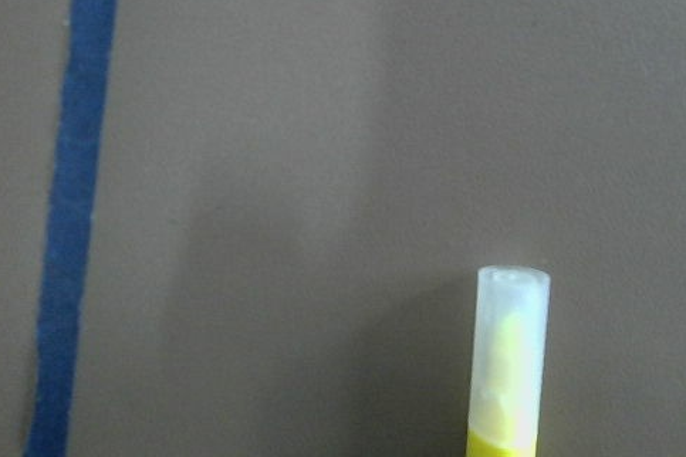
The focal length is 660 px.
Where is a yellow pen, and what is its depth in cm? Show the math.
Location: (513, 293)
Endpoints: (472, 377), (540, 382)
Size in the image = √((540 − 472)² + (382 − 377)²) = 68 px
True size ≈ 1.5 cm
Depth = focal length × true size / size in the image = 660 × 1.5 / 68 = 14.6 cm
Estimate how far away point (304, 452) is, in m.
0.155
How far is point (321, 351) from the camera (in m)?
0.153
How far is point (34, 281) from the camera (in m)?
0.151
